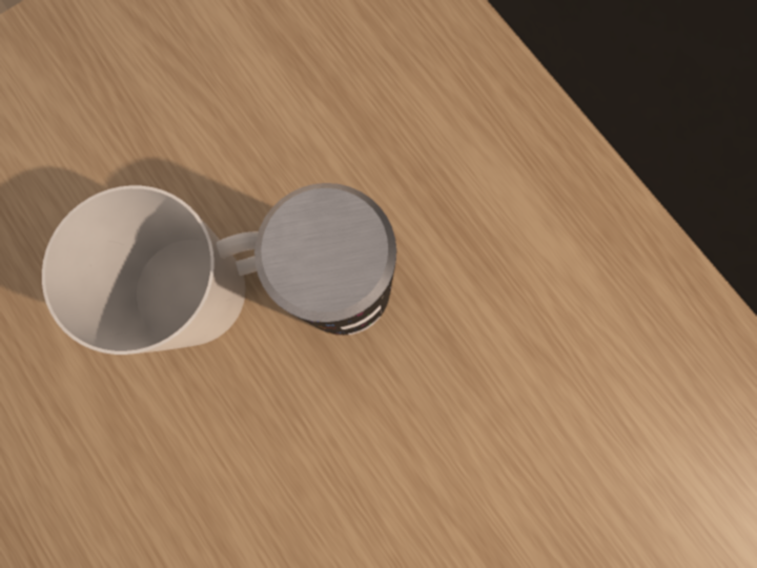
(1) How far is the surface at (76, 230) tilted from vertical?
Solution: 4°.
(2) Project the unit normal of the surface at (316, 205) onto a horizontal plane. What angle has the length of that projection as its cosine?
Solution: 90°.
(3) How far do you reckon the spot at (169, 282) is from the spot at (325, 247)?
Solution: 16.9 cm.
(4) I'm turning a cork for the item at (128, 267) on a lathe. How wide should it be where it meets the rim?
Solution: 8.7 cm.
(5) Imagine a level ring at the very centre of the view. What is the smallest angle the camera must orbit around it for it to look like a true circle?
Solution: 9°.
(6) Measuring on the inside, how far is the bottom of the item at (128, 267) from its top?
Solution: 8.5 cm.
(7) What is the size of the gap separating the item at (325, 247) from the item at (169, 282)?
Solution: 0.5 cm.
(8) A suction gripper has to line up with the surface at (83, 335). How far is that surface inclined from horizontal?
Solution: 86°.
